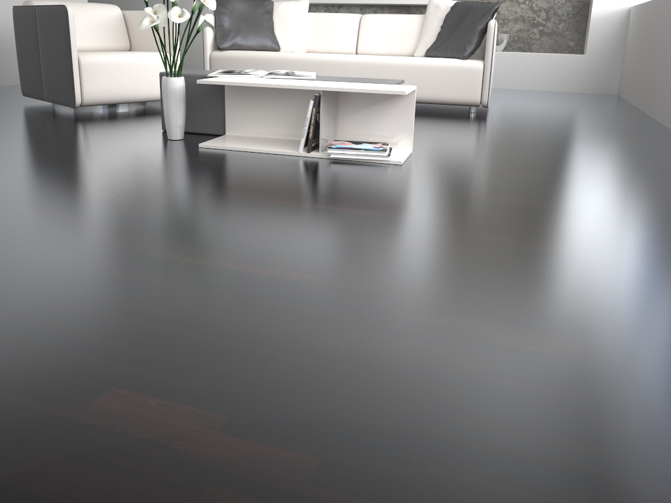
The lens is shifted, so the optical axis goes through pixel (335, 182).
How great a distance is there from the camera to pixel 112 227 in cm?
161

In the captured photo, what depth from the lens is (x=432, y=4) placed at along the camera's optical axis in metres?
4.65

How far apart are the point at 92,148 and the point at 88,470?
2.14 m

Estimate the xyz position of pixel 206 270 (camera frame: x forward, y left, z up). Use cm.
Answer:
(134, 30, -21)

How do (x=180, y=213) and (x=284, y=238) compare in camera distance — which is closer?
(x=284, y=238)

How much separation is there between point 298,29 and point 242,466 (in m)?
4.44

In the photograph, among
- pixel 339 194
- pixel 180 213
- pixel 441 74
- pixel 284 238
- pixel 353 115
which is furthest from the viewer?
pixel 441 74

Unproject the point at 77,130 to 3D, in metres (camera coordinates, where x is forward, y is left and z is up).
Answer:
(3.09, 1.38, 0.28)

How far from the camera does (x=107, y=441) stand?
2.56 ft

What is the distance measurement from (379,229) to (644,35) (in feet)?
14.1

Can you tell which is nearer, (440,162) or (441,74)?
(440,162)

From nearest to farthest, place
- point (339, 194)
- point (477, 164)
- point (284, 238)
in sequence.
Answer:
point (284, 238)
point (339, 194)
point (477, 164)

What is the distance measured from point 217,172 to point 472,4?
2.84m

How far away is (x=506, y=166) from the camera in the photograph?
250 cm

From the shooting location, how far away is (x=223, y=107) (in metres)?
2.99

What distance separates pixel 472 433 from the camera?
0.81m

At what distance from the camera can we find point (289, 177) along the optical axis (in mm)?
2208

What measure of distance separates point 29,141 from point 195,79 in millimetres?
843

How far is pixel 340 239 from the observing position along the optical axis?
1564 mm

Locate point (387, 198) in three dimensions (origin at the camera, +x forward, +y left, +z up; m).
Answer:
(1.96, -0.18, -0.06)

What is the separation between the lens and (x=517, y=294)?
4.13ft

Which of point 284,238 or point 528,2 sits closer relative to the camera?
point 284,238

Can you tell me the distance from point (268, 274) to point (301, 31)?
3835 millimetres
